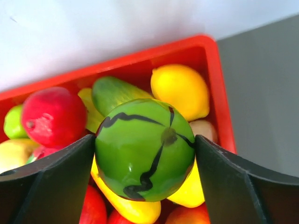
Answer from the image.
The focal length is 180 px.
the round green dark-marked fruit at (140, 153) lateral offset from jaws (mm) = left by 2
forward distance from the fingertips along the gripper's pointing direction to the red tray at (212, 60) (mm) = 91
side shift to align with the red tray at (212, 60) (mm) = right by 73
